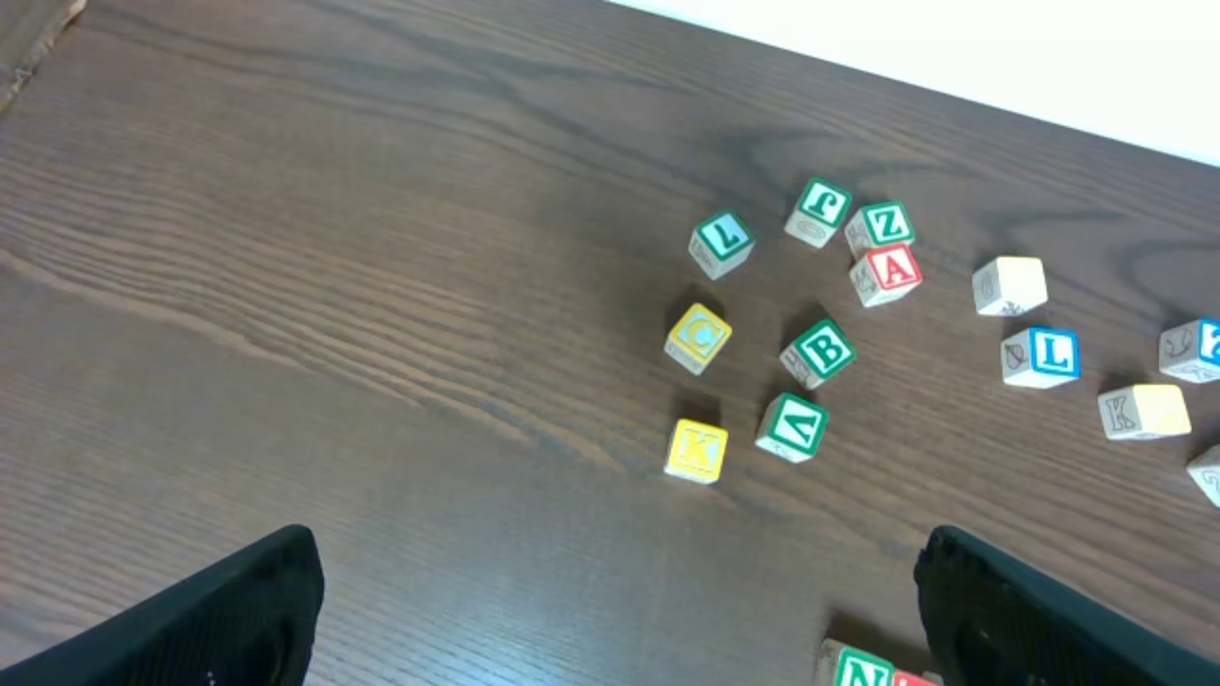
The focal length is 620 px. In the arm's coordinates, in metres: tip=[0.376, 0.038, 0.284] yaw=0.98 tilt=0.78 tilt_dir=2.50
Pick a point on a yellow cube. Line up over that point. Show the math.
Yellow cube: pixel (700, 439)
Where the gripper would land: (590, 553)
Gap right in the image ≈ 0.062 m
Gap up in the image ≈ 0.063 m
Image right, in the arm's axes = (cos(yaw), sin(yaw)) = (cos(0.98), sin(0.98)) = (0.557, 0.830)
Image up, in the arm's axes = (-sin(yaw), cos(yaw)) = (-0.830, 0.557)
Move = gap right · image right + gap up · image up = 0.062 · (0.557, 0.830) + 0.063 · (-0.830, 0.557) = (-0.018, 0.087) m
Target = tip + move = (0.376, 0.038) + (-0.018, 0.087) = (0.358, 0.125) m
Length of the move = √((-0.018)² + 0.087²) = 0.089 m
Lined up before moving (within 0.02 m)? 0.089 ≥ 0.02, so no
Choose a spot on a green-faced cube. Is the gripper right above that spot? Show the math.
Green-faced cube: pixel (824, 202)
Where the gripper would land: (590, 553)
Gap right in the image ≈ 0.151 m
Gap up in the image ≈ 0.222 m
Image right, in the arm's axes = (cos(yaw), sin(yaw)) = (cos(0.98), sin(0.98)) = (0.557, 0.830)
Image up, in the arm's axes = (-sin(yaw), cos(yaw)) = (-0.830, 0.557)
Move = gap right · image right + gap up · image up = 0.151 · (0.557, 0.830) + 0.222 · (-0.830, 0.557) = (-0.100, 0.249) m
Target = tip + move = (0.376, 0.038) + (-0.100, 0.249) = (0.276, 0.287) m
Length of the move = √((-0.100)² + 0.249²) = 0.268 m
Lined up (within 0.02 m)? 0.268 ≥ 0.02, so no
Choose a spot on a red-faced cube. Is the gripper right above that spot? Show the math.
Red-faced cube: pixel (887, 275)
Where the gripper would land: (590, 553)
Gap right in the image ≈ 0.187 m
Gap up in the image ≈ 0.170 m
Image right, in the arm's axes = (cos(yaw), sin(yaw)) = (cos(0.98), sin(0.98)) = (0.557, 0.830)
Image up, in the arm's axes = (-sin(yaw), cos(yaw)) = (-0.830, 0.557)
Move = gap right · image right + gap up · image up = 0.187 · (0.557, 0.830) + 0.170 · (-0.830, 0.557) = (-0.037, 0.250) m
Target = tip + move = (0.376, 0.038) + (-0.037, 0.250) = (0.339, 0.288) m
Length of the move = √((-0.037)² + 0.250²) = 0.253 m
Lined up (within 0.02 m)? 0.253 ≥ 0.02, so no
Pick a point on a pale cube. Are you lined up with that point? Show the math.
Pale cube: pixel (1140, 408)
Where the gripper would land: (590, 553)
Gap right in the image ≈ 0.335 m
Gap up in the image ≈ 0.085 m
Image right, in the arm's axes = (cos(yaw), sin(yaw)) = (cos(0.98), sin(0.98)) = (0.557, 0.830)
Image up, in the arm's axes = (-sin(yaw), cos(yaw)) = (-0.830, 0.557)
Move = gap right · image right + gap up · image up = 0.335 · (0.557, 0.830) + 0.085 · (-0.830, 0.557) = (0.116, 0.325) m
Target = tip + move = (0.376, 0.038) + (0.116, 0.325) = (0.492, 0.363) m
Length of the move = √(0.116² + 0.325²) = 0.345 m
Lined up (within 0.02 m)? 0.345 ≥ 0.02, so no
